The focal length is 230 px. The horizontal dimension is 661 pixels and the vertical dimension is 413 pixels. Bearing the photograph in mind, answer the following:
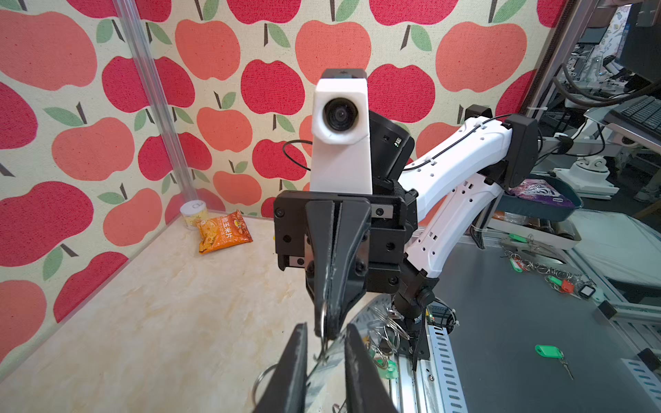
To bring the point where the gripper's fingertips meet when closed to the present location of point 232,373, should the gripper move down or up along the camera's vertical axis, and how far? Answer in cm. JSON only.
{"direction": "down", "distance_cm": 25.3}

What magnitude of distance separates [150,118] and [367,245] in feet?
2.761

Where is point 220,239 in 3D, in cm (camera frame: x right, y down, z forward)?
(-30.8, 10.2, 68.5)

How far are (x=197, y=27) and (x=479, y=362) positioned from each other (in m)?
0.978

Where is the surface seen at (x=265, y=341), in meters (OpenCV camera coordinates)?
(-0.125, 0.274, 0.486)

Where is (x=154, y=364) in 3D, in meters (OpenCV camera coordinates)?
(-0.332, 0.296, 0.450)

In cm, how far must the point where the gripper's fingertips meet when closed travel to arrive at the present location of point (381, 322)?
47.4

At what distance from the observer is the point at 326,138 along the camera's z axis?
0.144 meters

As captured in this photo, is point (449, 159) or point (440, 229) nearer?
point (449, 159)

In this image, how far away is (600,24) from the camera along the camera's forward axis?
46.4 centimetres

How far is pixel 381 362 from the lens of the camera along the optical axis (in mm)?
453

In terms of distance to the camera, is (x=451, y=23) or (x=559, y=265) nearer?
(x=451, y=23)

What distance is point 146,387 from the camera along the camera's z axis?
420 millimetres

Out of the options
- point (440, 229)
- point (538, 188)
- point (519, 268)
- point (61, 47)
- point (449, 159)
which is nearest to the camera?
point (449, 159)

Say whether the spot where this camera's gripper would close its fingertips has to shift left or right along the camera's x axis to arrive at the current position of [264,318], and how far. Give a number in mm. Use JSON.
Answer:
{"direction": "left", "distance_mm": 136}

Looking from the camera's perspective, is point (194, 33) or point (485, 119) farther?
point (194, 33)

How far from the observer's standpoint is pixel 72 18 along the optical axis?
51.6 cm

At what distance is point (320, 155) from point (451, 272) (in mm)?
626

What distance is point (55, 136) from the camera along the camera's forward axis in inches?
19.91

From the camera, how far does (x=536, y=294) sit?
23.03 inches

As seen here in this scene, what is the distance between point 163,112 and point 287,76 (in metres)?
0.422

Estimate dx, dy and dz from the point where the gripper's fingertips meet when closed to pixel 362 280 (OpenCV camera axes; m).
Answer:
(0.027, 0.000, 0.066)

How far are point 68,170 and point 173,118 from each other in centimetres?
30.4

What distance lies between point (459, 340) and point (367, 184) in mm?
499

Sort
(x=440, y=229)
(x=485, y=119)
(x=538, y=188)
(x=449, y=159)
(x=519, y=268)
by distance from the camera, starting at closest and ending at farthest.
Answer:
(x=449, y=159) → (x=485, y=119) → (x=440, y=229) → (x=519, y=268) → (x=538, y=188)

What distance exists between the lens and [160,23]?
618 mm

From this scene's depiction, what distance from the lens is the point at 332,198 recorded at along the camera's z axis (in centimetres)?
16.5
